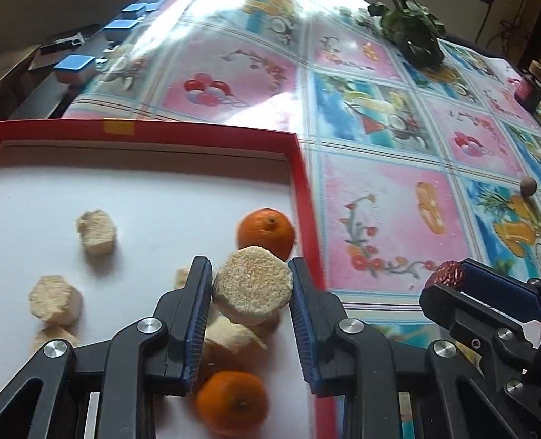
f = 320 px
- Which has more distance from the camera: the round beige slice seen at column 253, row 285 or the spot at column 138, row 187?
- the spot at column 138, row 187
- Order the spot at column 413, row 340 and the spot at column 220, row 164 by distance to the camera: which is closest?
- the spot at column 413, row 340
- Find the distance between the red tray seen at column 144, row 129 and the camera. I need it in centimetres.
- about 21.5 cm
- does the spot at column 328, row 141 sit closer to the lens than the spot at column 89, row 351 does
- no
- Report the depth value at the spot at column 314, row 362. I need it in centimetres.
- about 7.9 cm
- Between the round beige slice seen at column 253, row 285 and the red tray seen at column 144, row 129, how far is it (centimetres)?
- about 16.5 cm
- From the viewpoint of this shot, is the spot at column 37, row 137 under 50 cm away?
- yes
